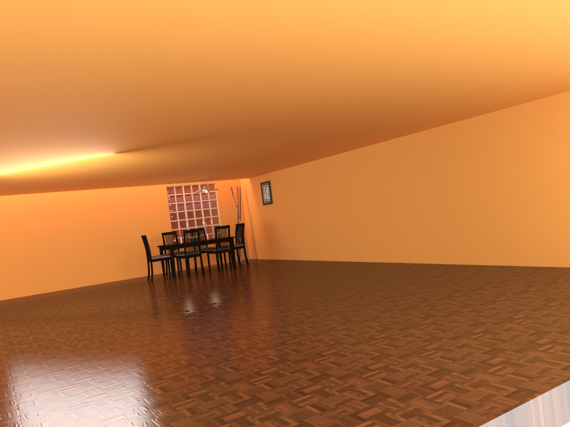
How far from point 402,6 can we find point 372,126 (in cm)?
329

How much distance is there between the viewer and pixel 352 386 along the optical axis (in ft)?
7.76

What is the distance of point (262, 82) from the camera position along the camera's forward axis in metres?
3.15

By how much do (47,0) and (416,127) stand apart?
4794 mm

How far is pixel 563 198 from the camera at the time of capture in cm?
490

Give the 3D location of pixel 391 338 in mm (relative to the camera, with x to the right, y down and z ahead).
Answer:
(670, 789, 3103)

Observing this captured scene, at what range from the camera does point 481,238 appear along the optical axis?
573cm

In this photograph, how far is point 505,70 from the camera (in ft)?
11.9

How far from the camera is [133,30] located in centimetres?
211

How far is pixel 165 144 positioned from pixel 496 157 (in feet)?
11.8

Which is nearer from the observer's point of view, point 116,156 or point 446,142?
point 116,156

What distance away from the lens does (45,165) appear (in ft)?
17.9

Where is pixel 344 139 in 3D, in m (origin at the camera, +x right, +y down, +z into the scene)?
(0.75, -0.93, 6.21)

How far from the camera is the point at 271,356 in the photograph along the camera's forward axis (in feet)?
9.97

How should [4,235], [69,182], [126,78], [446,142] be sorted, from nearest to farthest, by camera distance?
[126,78] → [446,142] → [69,182] → [4,235]

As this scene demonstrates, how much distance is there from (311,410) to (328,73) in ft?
6.60

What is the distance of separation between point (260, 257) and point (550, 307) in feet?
24.1

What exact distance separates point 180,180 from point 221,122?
495 centimetres

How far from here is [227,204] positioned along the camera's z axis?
10567mm

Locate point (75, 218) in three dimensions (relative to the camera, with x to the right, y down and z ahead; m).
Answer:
(-3.80, 0.09, 8.97)

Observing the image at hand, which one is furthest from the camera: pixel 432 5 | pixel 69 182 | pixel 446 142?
pixel 69 182

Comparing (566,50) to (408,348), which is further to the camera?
(566,50)

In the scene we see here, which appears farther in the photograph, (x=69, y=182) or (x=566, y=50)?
(x=69, y=182)
